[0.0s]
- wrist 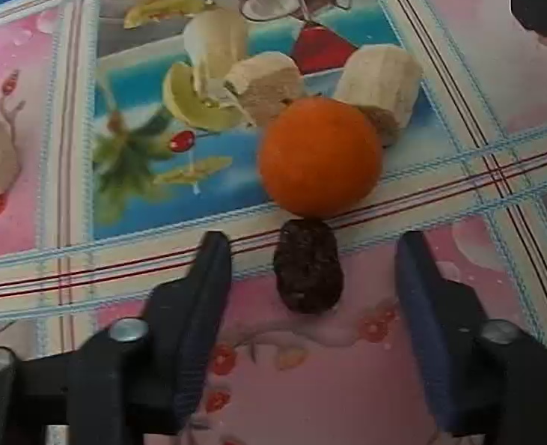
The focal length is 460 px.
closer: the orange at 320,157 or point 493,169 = the orange at 320,157
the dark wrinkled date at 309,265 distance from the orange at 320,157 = 0.028 m
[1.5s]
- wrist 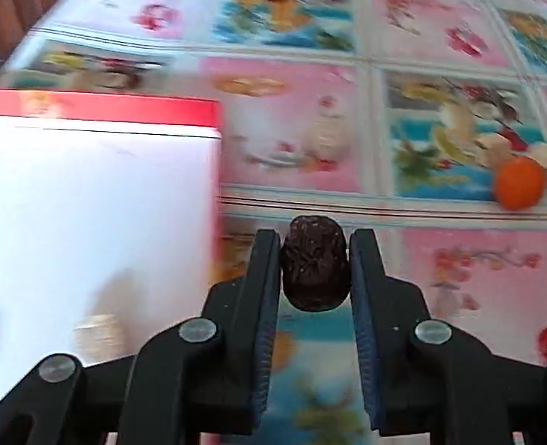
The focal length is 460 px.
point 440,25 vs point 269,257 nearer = point 269,257
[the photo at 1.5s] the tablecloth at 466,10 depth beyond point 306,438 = 0.222 m
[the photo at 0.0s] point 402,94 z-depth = 0.129 m
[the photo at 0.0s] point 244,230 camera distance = 0.141 m
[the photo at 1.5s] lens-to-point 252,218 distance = 0.262 m
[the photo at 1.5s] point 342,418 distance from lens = 0.196 m
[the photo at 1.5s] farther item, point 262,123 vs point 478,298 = point 262,123
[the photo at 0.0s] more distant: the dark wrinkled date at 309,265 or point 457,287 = the dark wrinkled date at 309,265
